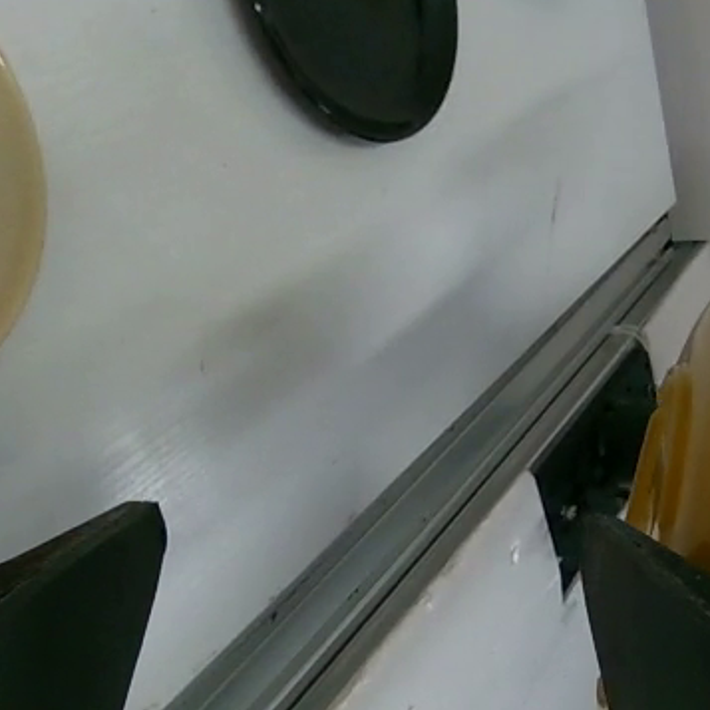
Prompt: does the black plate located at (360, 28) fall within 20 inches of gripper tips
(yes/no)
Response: yes

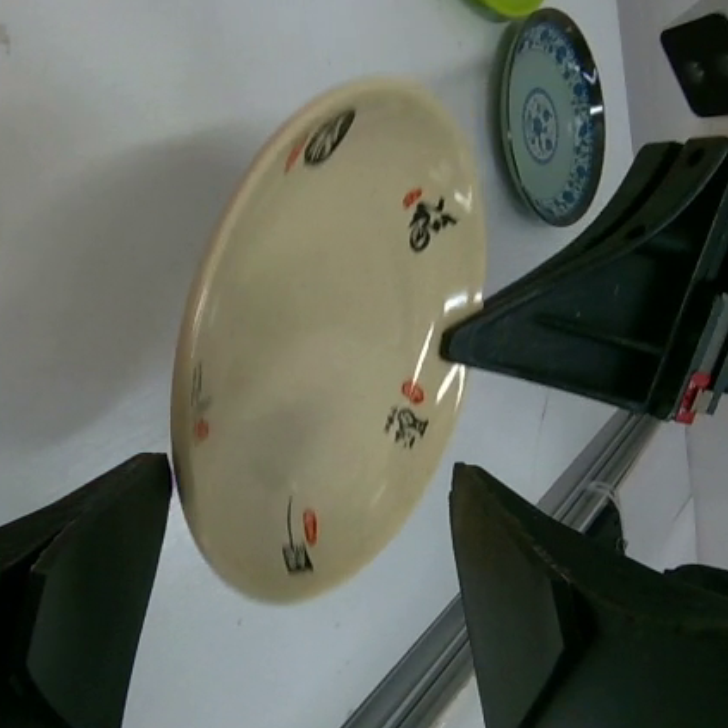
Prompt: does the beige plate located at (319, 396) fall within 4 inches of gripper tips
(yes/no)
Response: yes

